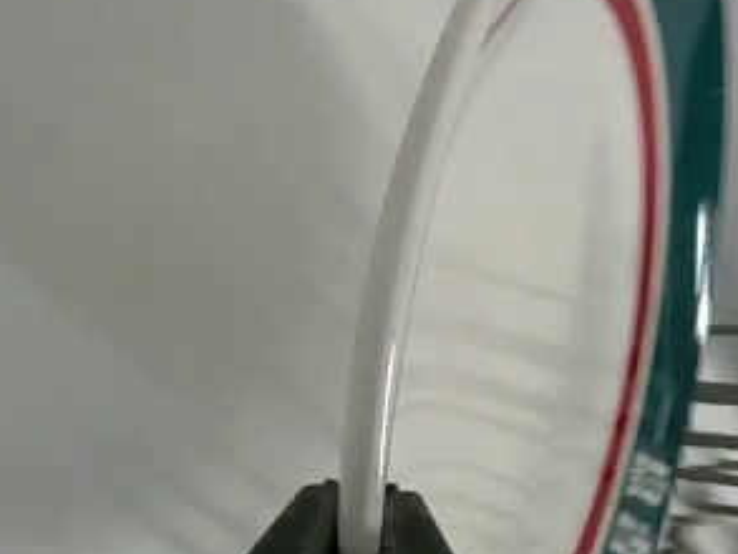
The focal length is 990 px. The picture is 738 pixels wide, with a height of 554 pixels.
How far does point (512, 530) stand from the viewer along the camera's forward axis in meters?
0.235

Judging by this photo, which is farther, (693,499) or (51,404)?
(693,499)

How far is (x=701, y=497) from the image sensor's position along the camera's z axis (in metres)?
0.510

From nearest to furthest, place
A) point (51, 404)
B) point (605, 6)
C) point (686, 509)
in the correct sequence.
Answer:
point (605, 6) < point (51, 404) < point (686, 509)

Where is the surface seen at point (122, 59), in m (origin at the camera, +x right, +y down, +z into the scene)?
(-0.070, -0.061, 0.289)

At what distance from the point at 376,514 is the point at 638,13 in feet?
0.487

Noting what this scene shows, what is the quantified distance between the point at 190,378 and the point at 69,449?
0.043 metres

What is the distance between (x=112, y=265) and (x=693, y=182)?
161mm

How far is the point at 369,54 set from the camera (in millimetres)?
359

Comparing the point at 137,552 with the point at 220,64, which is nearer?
the point at 137,552

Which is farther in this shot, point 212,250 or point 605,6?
point 212,250

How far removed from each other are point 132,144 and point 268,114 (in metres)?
0.053

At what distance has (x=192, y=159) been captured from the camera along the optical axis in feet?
0.993

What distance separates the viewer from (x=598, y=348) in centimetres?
24.8

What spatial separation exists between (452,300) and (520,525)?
2.62 inches

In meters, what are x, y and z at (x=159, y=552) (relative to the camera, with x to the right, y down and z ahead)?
(-0.061, 0.081, 0.285)

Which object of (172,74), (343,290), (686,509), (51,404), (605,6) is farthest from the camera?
(686,509)

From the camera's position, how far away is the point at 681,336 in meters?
0.271

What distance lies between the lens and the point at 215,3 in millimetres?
314

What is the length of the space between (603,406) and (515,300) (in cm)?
5.0

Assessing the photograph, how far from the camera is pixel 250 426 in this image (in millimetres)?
311

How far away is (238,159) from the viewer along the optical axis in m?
0.315

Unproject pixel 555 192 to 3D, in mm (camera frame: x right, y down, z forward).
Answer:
(42, -19, 224)
